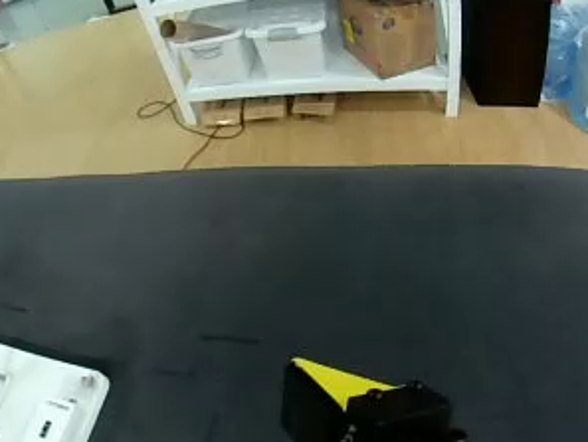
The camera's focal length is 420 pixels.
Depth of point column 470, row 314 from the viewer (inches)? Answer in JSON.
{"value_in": 11}
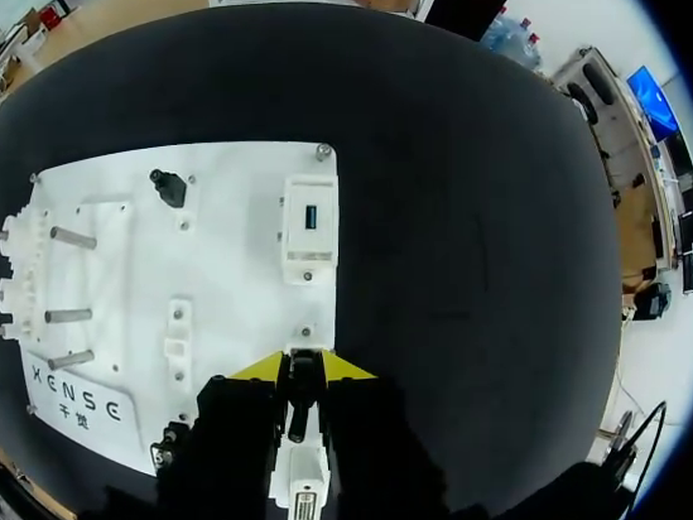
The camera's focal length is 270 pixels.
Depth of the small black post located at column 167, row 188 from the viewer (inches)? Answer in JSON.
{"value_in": 4}
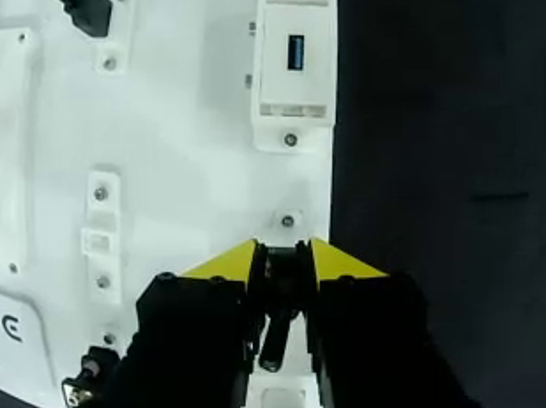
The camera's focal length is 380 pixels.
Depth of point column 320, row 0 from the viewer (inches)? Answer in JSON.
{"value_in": 4}
